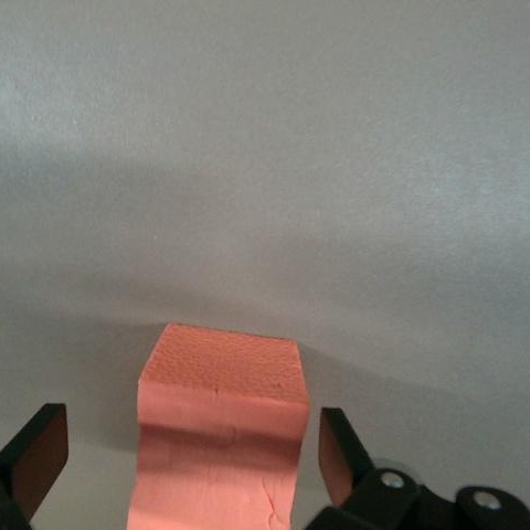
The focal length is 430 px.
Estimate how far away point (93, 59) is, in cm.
17.5
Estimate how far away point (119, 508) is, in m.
0.214
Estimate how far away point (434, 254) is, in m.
0.179
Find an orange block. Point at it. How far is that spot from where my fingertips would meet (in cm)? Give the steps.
Where the fingertips would meet: pixel (194, 431), depth ≈ 16.4 cm
Orange block: pixel (223, 396), depth ≈ 13.8 cm
Forward = object depth − fingertip depth = 13.8 − 16.4 = -2.6 cm
Right of the fingertips ≈ 1.1 cm
Down from the fingertips ≈ -2.1 cm
Straight-line distance = √(forward² + right² + down²) = √((-2.6)² + 1.1² + (-2.1)²) = 3.5 cm
